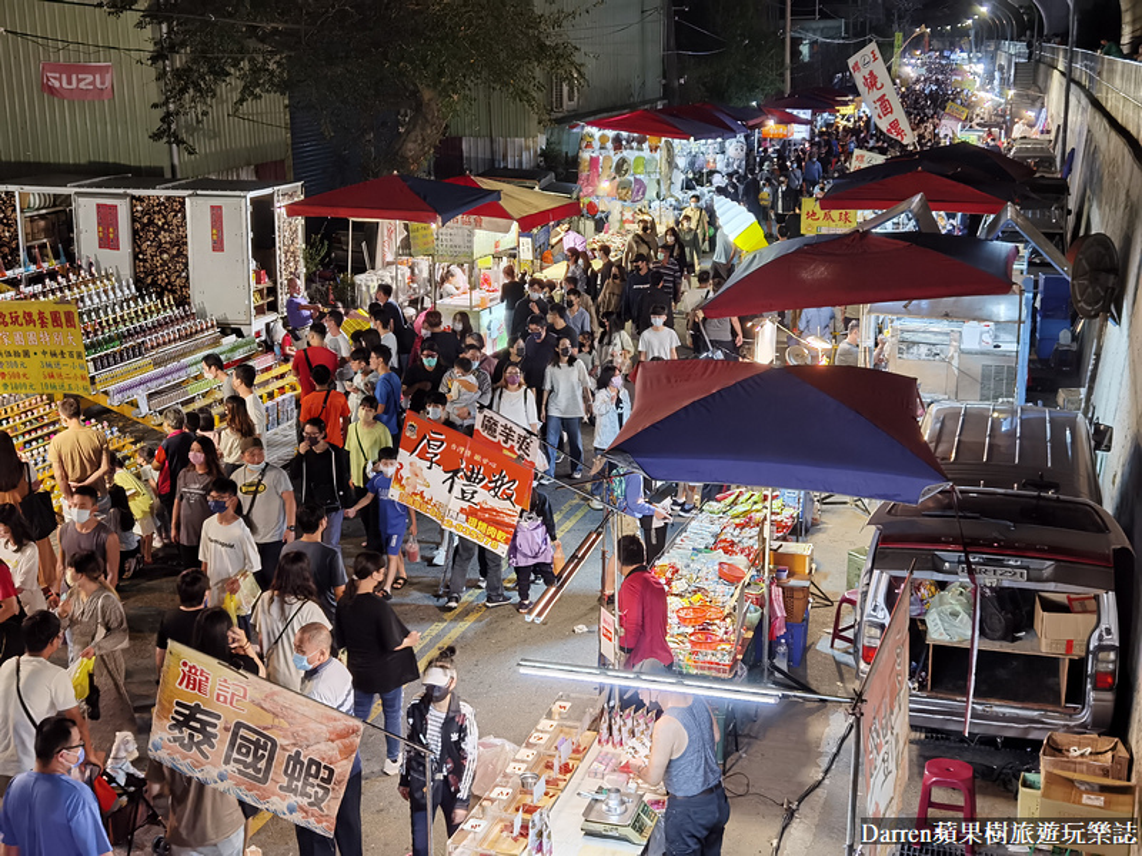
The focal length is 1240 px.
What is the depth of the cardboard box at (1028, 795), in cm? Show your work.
Edge pixels: (1030, 772), (1028, 817)
Actual size ≈ 29.6 cm
Apparent size = √((1030 − 1028)² + (817 − 772)²) = 45 px
Distance from the camera = focal length × actual size / apparent size = 1240 × 29.6 / 45 = 815.6 cm
